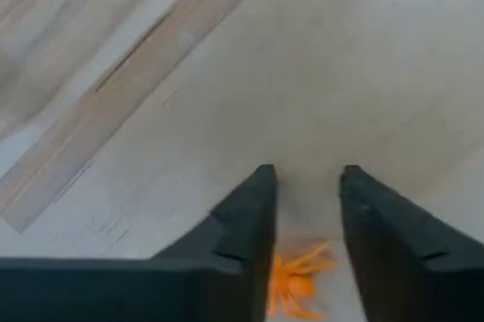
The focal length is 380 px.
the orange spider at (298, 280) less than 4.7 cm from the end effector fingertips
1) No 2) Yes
2) Yes

